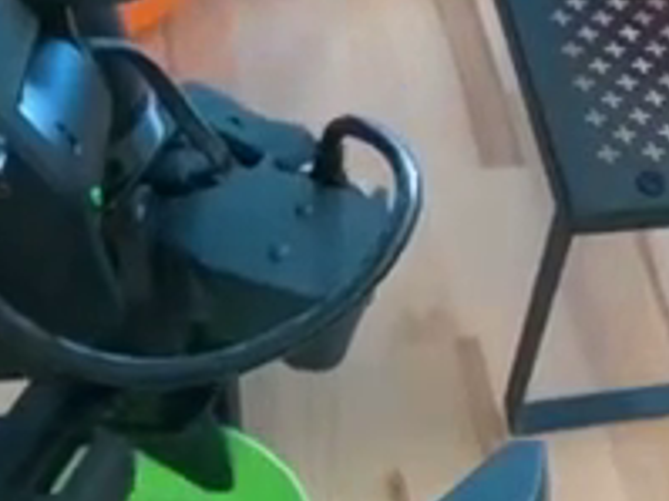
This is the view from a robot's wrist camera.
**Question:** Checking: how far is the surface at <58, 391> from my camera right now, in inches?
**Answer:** 13.1

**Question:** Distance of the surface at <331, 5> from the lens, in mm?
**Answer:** 611

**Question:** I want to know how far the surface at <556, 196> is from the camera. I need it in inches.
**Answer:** 13.7

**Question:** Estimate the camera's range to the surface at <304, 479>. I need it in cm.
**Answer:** 44.6

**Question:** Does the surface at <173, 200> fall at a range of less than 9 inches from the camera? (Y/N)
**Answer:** N.

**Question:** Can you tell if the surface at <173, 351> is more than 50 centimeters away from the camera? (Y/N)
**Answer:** N.

